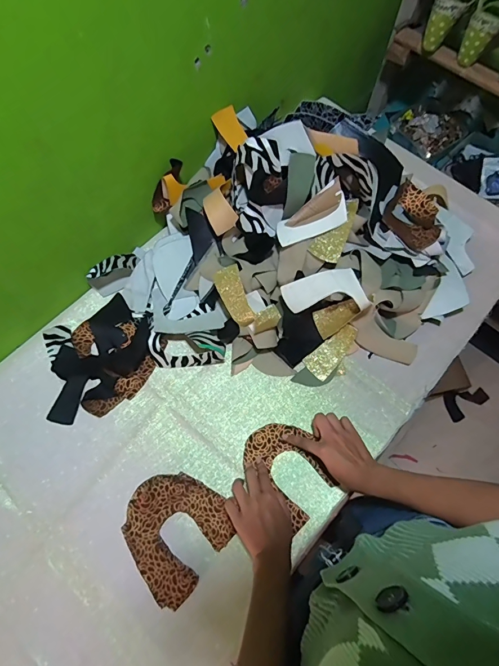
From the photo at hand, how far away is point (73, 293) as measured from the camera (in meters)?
0.69

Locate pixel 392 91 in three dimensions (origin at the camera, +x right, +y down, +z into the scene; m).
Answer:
(0.443, -0.746, 1.129)

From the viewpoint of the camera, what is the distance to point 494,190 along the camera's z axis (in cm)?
90.6

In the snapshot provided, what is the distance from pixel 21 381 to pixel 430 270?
768 millimetres

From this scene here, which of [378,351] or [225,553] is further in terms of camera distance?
[378,351]

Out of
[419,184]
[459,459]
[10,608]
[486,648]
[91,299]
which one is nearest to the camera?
[486,648]

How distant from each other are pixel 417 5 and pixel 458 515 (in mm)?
1043

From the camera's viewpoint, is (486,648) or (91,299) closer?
(486,648)

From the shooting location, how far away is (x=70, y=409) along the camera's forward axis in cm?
63.4

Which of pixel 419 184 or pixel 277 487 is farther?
pixel 419 184

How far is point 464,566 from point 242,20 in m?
0.73

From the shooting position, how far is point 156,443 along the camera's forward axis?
0.62 m

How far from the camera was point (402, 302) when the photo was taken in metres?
0.64

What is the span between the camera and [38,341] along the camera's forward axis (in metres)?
0.67

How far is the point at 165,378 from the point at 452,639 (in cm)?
54.0

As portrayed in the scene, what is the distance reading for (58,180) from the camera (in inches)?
20.82

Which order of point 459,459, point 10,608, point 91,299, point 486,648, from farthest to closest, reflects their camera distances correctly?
point 459,459 > point 91,299 > point 10,608 > point 486,648

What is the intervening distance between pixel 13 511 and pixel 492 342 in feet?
5.03

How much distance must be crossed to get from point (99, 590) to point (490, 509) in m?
0.54

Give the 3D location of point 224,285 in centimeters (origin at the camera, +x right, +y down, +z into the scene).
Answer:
(-4.4, -8.2, 63.6)

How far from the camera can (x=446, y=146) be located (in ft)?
3.17

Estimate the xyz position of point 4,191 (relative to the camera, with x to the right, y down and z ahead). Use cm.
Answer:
(-31.5, -18.2, 47.0)

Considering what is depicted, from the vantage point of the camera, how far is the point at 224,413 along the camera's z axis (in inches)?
25.24
